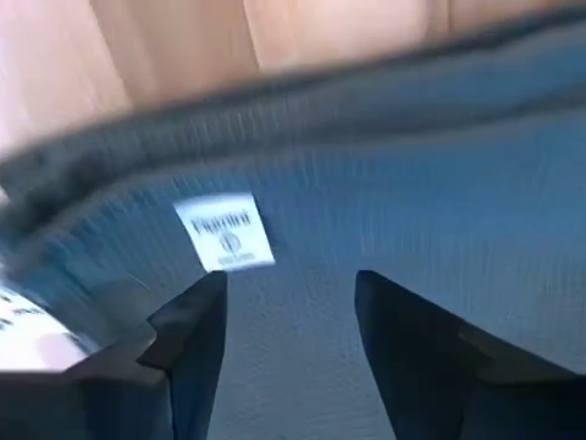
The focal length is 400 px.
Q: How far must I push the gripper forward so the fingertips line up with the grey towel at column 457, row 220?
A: In the pointing direction, the distance still to close between the jaws and the grey towel at column 457, row 220 is 30 millimetres.
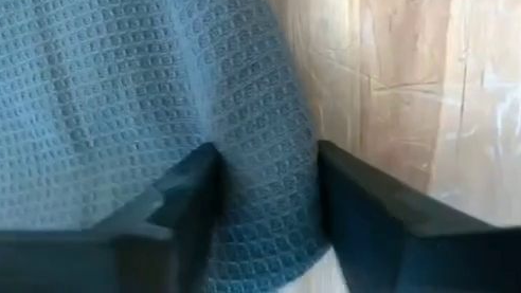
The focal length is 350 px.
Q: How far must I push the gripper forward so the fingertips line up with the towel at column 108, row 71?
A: In the pointing direction, the distance still to close between the jaws and the towel at column 108, row 71 is 26 millimetres.
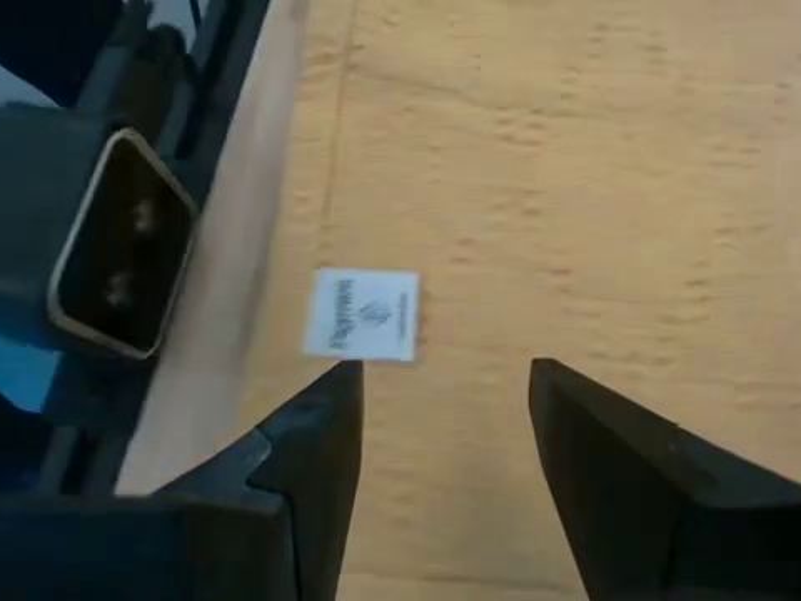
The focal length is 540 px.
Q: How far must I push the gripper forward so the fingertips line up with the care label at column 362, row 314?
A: In the pointing direction, the distance still to close between the jaws and the care label at column 362, row 314 is 43 millimetres.
